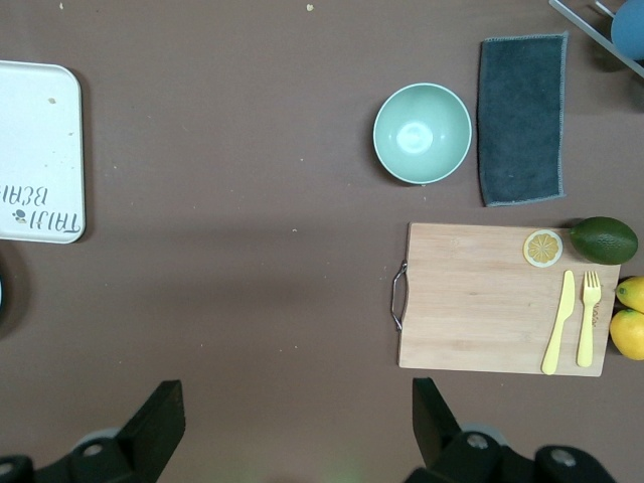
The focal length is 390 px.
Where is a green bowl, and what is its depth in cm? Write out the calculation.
Location: (423, 132)
Edges: (422, 84), (422, 183)
Size in pixels = 183 − 84 = 99 px
True size ≈ 13.5 cm
Distance from the camera = focal length × true size ÷ size in pixels = 390 × 13.5 ÷ 99 = 53.2 cm
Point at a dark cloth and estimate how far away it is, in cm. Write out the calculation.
Location: (522, 119)
Edges: (519, 204), (523, 36)
Size in pixels = √((523 − 519)² + (204 − 36)²) = 168 px
True size ≈ 24.0 cm
Distance from the camera = focal length × true size ÷ size in pixels = 390 × 24.0 ÷ 168 = 55.7 cm
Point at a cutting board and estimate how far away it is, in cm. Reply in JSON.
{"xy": [483, 296], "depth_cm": 60.9}
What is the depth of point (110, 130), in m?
0.585
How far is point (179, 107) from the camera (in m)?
0.577
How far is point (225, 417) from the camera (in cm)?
66.2
